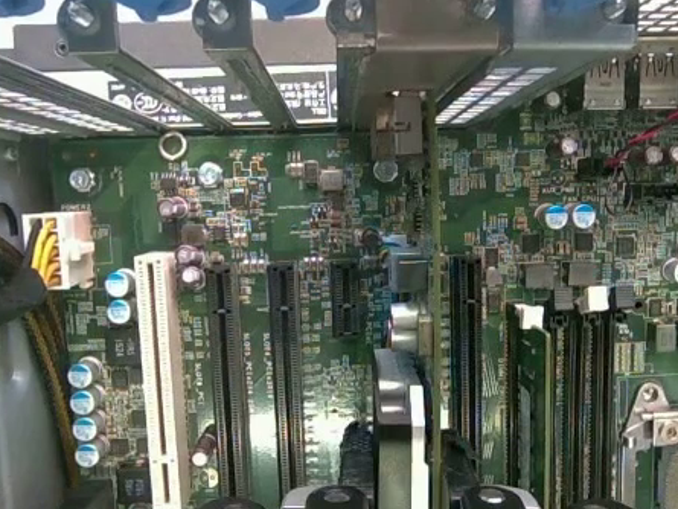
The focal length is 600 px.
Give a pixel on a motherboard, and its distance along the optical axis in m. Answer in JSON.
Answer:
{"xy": [267, 349], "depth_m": 0.206}

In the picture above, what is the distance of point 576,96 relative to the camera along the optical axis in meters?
0.188

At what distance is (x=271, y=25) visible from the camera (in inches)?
3.68

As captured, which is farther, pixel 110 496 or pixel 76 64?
pixel 110 496

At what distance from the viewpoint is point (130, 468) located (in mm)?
207

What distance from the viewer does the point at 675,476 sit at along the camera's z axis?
20.8 centimetres

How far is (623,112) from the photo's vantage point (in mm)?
196

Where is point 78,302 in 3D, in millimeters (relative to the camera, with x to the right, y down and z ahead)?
(-87, 16, 204)

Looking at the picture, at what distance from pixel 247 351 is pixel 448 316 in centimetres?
7.0

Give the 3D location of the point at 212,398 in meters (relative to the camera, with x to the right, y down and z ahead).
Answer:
(-0.043, 0.049, 0.206)

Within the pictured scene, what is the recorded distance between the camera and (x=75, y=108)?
0.483 feet

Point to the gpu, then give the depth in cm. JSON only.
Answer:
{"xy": [401, 424], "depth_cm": 13.7}

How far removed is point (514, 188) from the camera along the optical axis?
201mm

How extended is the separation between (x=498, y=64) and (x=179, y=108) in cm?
8.6

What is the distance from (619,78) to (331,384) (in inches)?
5.38

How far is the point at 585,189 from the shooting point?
201 millimetres

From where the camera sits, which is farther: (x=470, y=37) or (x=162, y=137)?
(x=162, y=137)

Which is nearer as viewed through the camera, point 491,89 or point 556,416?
point 491,89
